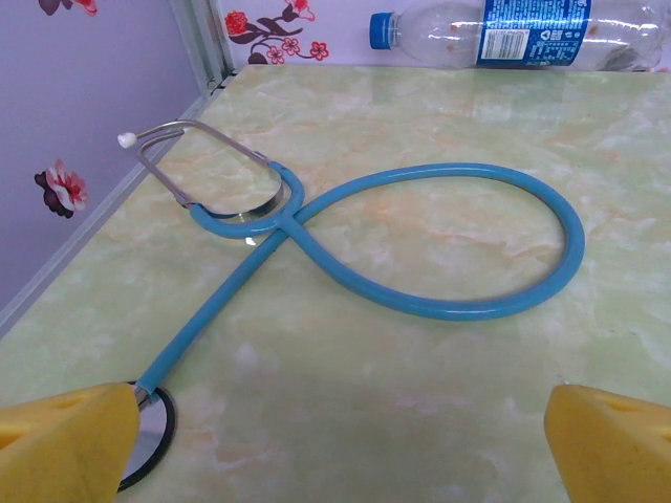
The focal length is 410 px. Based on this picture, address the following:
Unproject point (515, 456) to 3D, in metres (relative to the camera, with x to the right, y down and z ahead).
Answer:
(0.067, 0.076, 0.152)

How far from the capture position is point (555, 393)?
0.091 meters

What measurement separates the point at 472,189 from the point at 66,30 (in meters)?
0.313

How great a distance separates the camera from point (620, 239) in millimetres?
218

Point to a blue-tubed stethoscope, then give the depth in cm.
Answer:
[436, 308], 19.0 cm

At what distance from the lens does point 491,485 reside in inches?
5.76

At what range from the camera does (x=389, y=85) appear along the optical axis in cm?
36.0

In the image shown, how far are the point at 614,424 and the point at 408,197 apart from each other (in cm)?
19.5

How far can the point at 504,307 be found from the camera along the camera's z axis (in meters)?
0.189

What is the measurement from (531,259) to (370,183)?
10.5cm

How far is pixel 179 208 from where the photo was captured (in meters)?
0.268

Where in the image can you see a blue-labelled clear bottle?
(503,33)

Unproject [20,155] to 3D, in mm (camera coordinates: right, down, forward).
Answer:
(-217, -66, 281)

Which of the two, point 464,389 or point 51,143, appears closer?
point 464,389

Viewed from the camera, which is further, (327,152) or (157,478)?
(327,152)

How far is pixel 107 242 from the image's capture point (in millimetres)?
253

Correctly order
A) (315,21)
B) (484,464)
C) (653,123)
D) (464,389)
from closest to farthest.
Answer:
(484,464) < (464,389) < (653,123) < (315,21)

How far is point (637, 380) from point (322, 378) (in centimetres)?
13.0

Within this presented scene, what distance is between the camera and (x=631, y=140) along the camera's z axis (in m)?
0.276
